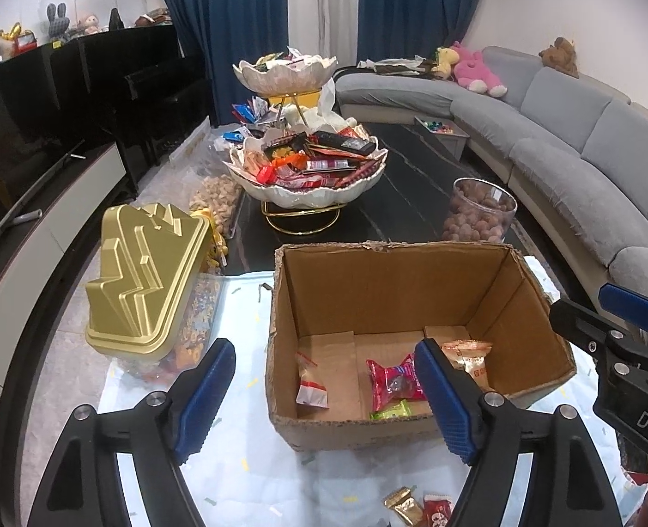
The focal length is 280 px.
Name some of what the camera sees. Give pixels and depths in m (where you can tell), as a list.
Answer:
- gold lid [143, 277]: 0.249 m
- grey sofa [582, 157]
- red packet [393, 381]: 0.274 m
- two-tier shell-shaped stand [307, 175]: 0.431 m
- gold packet [404, 506]: 0.196 m
- small green packet [393, 411]: 0.265 m

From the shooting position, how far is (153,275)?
0.831 feet

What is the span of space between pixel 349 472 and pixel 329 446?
0.059 meters

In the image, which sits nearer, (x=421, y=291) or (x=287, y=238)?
(x=421, y=291)

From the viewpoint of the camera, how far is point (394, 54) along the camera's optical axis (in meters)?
1.954

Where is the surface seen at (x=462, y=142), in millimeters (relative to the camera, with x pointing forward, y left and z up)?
(1456, -829, 730)

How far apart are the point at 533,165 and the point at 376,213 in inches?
34.64

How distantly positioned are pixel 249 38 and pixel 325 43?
2.060 ft

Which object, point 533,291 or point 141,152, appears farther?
point 141,152

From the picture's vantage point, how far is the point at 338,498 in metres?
0.211

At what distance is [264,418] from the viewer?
0.275m

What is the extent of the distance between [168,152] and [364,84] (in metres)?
1.499

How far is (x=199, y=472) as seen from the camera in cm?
22.3

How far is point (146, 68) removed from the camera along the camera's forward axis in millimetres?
1106

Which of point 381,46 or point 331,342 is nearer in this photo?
point 331,342

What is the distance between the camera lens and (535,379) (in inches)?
7.75

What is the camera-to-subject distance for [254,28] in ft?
5.422

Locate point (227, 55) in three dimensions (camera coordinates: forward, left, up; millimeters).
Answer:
(1798, 801, 1728)
